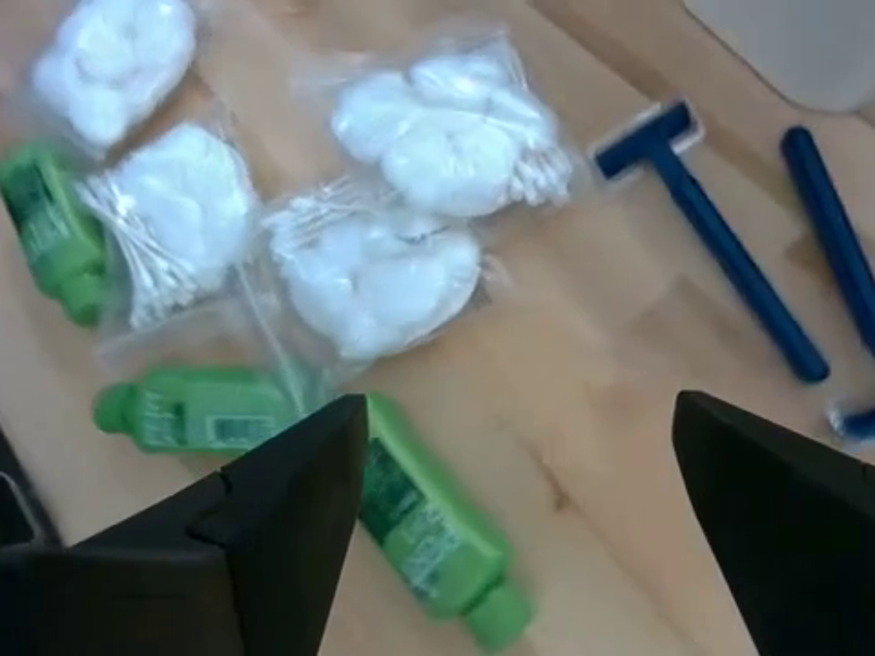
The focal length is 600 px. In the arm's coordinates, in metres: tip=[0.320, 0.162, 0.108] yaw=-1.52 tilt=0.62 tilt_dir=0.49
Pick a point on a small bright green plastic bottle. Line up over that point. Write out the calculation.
Small bright green plastic bottle: at (427, 529)
Spot straight below the gripper: (597, 434)
Error right in the picture ≈ -0.056 m
Error up in the picture ≈ -0.032 m
Picture right, in the arm's axes = (cos(yaw), sin(yaw)) = (cos(-1.52), sin(-1.52)) = (0.051, -0.999)
Picture up, in the arm's axes = (-sin(yaw), cos(yaw)) = (0.999, 0.051)
Move = error right · picture right + error up · picture up = -0.056 · (0.051, -0.999) + (-0.032) · (0.999, 0.051) = (-0.035, 0.054) m
Target = tip + move = (0.320, 0.162) + (-0.035, 0.054) = (0.285, 0.216) m
Distance to move = √((-0.035)² + 0.054²) = 0.064 m
Lined up to begin with (within 0.02 m)? 0.064 ≥ 0.02, so no
